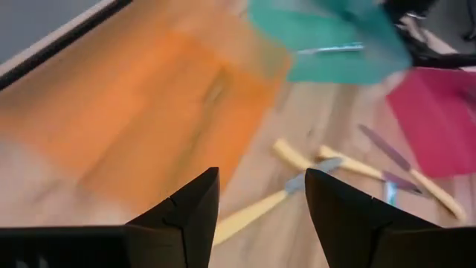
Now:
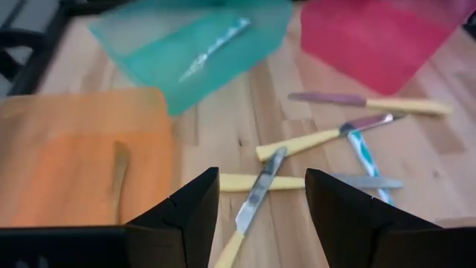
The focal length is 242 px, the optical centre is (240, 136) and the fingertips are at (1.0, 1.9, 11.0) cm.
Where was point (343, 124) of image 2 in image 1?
[386, 172]
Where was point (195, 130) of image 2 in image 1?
[284, 99]
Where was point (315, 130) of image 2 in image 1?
[366, 163]
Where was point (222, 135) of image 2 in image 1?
[300, 119]
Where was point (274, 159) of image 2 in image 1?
[329, 162]
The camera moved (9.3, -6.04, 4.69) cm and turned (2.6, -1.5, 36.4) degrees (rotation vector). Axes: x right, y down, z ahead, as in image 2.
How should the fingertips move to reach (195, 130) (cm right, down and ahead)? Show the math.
Match in image 1: (284, 99)
Lens distortion: small
Without the rotation = (284, 99) rotated by (-2.6, 1.5, -36.4) degrees = (263, 89)
Shift in x = 263 − 195 = 68 px
Pixels from centre = 263 − 240 = 23 px
Depth = (focal length × move right − pixels from centre × move ahead) ÷ shift = (242 × 9.3 − 23 × 4.69) ÷ 68 = (2250.6 − 107.87) ÷ 68 = 2142.73 ÷ 68 = 31.5 cm
Right of the camera = (x − centre x) × depth ÷ focal length = (195 − 240) × 31.5 ÷ 242 = -5.9 cm
Down from the camera = (y − centre y) × depth ÷ focal length = (130 − 136) × 31.5 ÷ 242 = -0.8 cm
From the fingertips = (right, down, depth) − fingertips = (-5.9, -0.8, 31.5) − (1.0, 1.9, 11.0) = (-6.9, -2.7, 20.5) cm
Between the fingers? no
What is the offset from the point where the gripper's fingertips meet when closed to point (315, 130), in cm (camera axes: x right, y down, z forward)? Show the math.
Match in image 1: (366, 163)
Lens distortion: small
Without the rotation = (366, 163) rotated by (-2.6, 1.5, -36.4) degrees = (368, 91)
Shift in x = 368 − 315 = 53 px
Pixels from centre = 368 − 240 = 128 px
Depth = (focal length × move right − pixels from centre × move ahead) ÷ shift = (242 × 9.3 − 128 × 4.69) ÷ 53 = (2250.6 − 600.32) ÷ 53 = 1650.28 ÷ 53 = 31.1 cm
Right of the camera = (x − centre x) × depth ÷ focal length = (315 − 240) × 31.1 ÷ 242 = 9.6 cm
Down from the camera = (y − centre y) × depth ÷ focal length = (130 − 136) × 31.1 ÷ 242 = -0.8 cm
From the fingertips = (right, down, depth) − fingertips = (9.6, -0.8, 31.1) − (1.0, 1.9, 11.0) = (8.6, -2.7, 20.1) cm
Between the fingers? no
